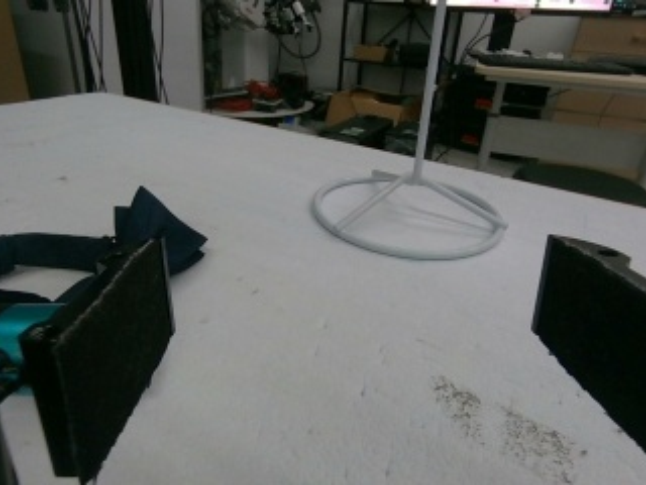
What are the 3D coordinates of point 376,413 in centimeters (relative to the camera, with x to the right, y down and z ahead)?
(2.0, 6.3, 16.3)

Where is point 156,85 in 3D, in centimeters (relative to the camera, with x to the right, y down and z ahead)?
(-53.1, -49.9, 137.3)

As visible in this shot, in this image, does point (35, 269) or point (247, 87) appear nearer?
point (35, 269)

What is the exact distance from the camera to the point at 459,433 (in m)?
0.16

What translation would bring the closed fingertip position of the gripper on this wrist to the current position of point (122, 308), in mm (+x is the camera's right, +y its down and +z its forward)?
(-39, 5, -38)

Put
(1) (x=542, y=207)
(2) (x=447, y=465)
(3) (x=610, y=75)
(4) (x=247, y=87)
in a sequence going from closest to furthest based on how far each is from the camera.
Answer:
(2) (x=447, y=465) → (1) (x=542, y=207) → (3) (x=610, y=75) → (4) (x=247, y=87)

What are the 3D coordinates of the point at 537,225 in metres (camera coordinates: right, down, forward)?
(0.155, -0.012, 0.322)

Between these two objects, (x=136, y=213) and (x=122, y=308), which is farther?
(x=136, y=213)

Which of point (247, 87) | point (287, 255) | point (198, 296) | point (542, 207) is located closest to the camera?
point (198, 296)

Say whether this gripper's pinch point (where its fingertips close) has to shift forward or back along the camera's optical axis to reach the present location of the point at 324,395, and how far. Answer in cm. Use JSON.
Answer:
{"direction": "forward", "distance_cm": 5.6}

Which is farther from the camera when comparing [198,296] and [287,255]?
[287,255]

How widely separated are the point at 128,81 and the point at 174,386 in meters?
1.41

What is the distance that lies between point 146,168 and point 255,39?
116.84 inches

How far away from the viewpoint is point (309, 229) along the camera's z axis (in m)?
0.29

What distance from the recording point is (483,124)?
2573mm

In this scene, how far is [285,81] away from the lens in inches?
130.83

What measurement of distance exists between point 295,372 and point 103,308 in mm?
119

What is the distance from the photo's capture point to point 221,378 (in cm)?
17.2

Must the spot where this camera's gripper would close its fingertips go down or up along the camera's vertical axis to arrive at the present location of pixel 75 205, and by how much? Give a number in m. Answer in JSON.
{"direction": "up", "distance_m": 0.033}

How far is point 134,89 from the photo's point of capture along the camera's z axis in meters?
1.34

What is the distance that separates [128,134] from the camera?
46.7cm

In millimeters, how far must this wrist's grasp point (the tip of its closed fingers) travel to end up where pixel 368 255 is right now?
158

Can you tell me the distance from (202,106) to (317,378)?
273.9cm

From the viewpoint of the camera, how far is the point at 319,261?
258mm

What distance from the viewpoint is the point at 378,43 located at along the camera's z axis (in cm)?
317.3

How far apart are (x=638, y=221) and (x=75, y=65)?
2.21 m

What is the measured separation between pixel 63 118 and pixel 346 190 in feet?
1.23
